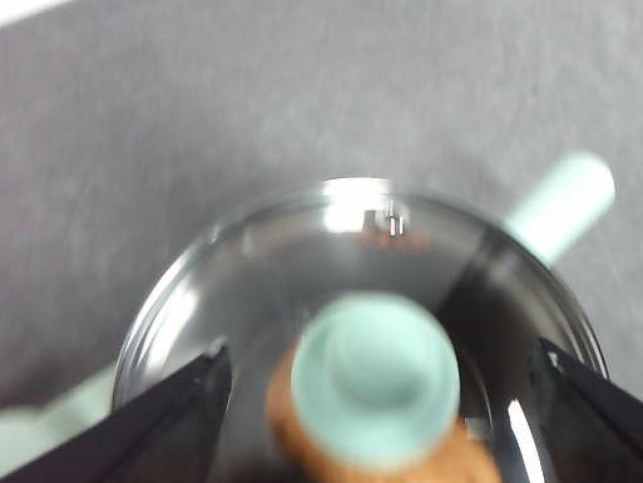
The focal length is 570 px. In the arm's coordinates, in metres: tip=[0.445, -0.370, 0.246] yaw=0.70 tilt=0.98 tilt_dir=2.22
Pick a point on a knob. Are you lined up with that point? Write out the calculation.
Knob: at (375, 378)
Where the gripper would land if it went straight down: (380, 396)
Gap right in the picture ≈ 0.000 m
Gap up in the picture ≈ 0.004 m
Picture right, in the arm's axes = (cos(yaw), sin(yaw)) = (cos(0.70), sin(0.70)) = (0.765, 0.644)
Picture up, in the arm's axes = (-sin(yaw), cos(yaw)) = (-0.644, 0.765)
Move = gap right · picture right + gap up · picture up = 0.000 · (0.765, 0.644) + 0.004 · (-0.644, 0.765) = (-0.003, 0.003) m
Target = tip + move = (0.445, -0.370) + (-0.003, 0.003) = (0.442, -0.367) m
Length of the move = √((-0.003)² + 0.003²) = 0.004 m
Lined up (within 0.02 m)? 0.004 < 0.02, so yes
